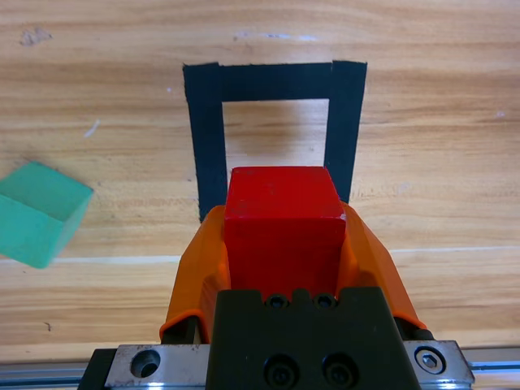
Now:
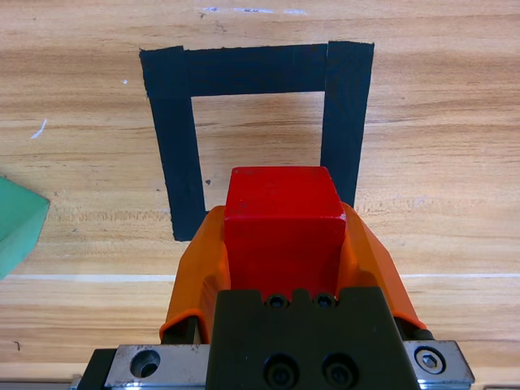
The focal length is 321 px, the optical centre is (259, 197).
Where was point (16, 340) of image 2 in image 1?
[47, 321]
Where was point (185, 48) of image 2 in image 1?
[220, 64]
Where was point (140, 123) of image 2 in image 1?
[178, 123]
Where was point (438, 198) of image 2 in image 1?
[417, 185]
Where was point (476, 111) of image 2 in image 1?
[444, 115]
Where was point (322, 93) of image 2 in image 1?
[327, 100]
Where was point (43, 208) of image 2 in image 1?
[87, 197]
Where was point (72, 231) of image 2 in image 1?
[110, 217]
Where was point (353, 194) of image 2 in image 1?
[350, 181]
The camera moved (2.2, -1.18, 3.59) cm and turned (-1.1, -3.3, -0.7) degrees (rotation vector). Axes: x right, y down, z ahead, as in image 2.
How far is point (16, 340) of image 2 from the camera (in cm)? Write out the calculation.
In image 1: (47, 321)
Lens distortion: small
Without the rotation = (47, 321) rotated by (1.1, 3.3, 0.7) degrees = (73, 307)
Parallax in x = 73 - 16 = 57 px
Pixels from centre = 73 - 259 = -186 px
Depth = (focal length * move right - pixels from centre * move ahead) / parallax = (321 * 2.2 - (-186) * 3.59) / 57 = (706.2 - (-667.74)) / 57 = 1373.94 / 57 = 24.1 cm
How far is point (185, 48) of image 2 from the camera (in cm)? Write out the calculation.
In image 1: (220, 64)
Lens distortion: small
Without the rotation = (220, 64) rotated by (1.1, 3.3, 0.7) degrees = (240, 57)
Parallax in x = 240 - 185 = 55 px
Pixels from centre = 240 - 259 = -19 px
Depth = (focal length * move right - pixels from centre * move ahead) / parallax = (321 * 2.2 - (-19) * 3.59) / 55 = (706.2 - (-68.21)) / 55 = 774.41 / 55 = 14.1 cm
